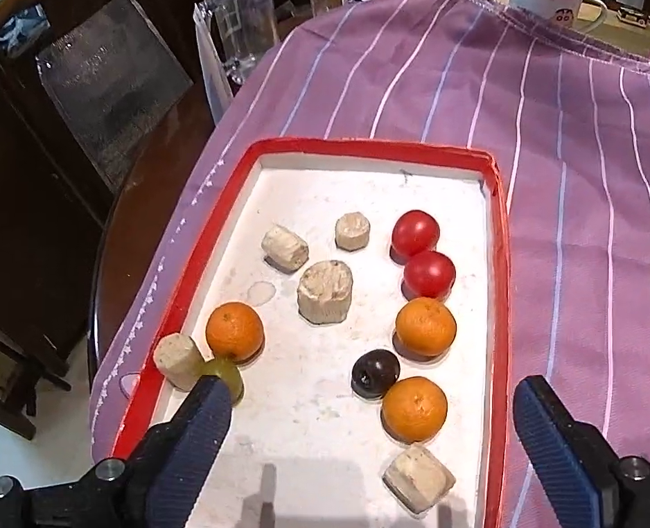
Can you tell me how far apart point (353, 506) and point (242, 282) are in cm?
16.7

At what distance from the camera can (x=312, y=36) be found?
0.40 meters

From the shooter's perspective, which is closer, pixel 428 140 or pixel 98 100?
pixel 428 140

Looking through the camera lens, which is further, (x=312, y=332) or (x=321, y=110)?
(x=321, y=110)

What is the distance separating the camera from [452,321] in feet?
0.76

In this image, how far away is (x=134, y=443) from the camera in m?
0.22

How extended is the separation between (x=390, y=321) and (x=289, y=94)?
254 millimetres

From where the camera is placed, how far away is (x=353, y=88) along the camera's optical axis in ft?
1.25

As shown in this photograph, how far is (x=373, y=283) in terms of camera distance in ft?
0.92

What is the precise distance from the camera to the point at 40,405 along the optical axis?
109.8cm

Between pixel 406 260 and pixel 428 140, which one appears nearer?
pixel 406 260

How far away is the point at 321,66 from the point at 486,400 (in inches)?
13.39

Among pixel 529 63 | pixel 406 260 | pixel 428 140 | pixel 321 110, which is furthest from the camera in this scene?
pixel 529 63

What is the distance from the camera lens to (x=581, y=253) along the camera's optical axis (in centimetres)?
26.7

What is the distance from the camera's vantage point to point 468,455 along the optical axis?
20.4 centimetres

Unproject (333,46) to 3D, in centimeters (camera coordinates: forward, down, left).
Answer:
(40.3, -22.6, -0.4)

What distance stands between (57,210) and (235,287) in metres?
0.98

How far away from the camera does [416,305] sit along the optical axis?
0.23 m

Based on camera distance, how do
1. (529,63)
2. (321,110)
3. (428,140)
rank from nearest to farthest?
(428,140)
(321,110)
(529,63)

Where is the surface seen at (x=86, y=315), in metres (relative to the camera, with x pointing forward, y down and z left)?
(1.207, 0.162, 0.768)

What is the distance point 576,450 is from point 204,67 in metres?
0.42

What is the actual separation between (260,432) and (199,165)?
25.8 cm

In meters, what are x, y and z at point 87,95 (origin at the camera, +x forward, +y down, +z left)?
(0.536, -0.249, 0.365)
